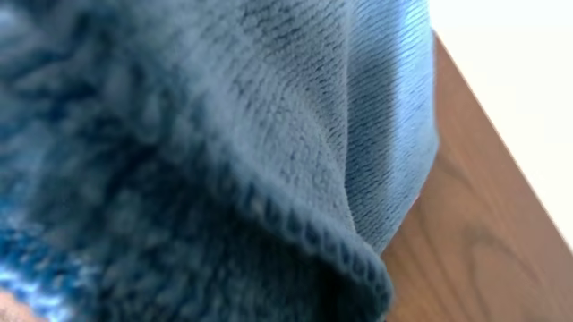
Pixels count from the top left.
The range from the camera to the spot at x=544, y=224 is 27.6 centimeters.
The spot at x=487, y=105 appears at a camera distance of 25.0 centimeters.
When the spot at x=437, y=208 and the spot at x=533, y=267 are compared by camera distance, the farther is the spot at x=533, y=267.
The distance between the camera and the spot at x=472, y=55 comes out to 24.0 centimeters.
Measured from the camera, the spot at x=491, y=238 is 23.4 centimeters away.
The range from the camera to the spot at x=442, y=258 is 20.4 centimeters.
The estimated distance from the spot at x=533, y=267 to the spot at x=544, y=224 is 4.7 centimeters.
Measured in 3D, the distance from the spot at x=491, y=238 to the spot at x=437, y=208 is 7.0 centimeters.
